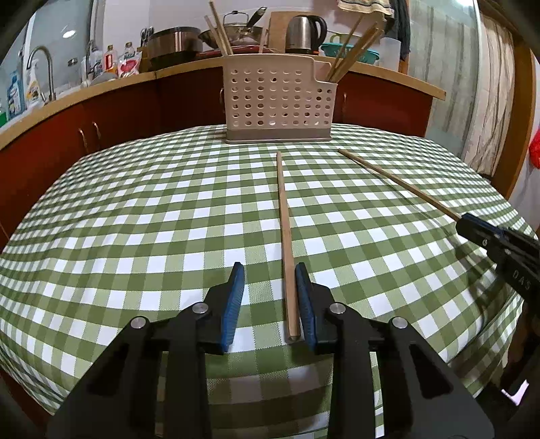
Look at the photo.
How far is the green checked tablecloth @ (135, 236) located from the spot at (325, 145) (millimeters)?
roughly 299 millimeters
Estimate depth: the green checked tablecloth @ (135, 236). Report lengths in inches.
roughly 5.9 inches
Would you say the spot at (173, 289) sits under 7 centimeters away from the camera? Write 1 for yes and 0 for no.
0
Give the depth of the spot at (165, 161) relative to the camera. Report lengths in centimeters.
roughly 26.7 centimeters
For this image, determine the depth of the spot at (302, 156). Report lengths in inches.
roughly 10.8 inches
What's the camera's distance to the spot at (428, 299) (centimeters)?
roughly 10.6 centimeters
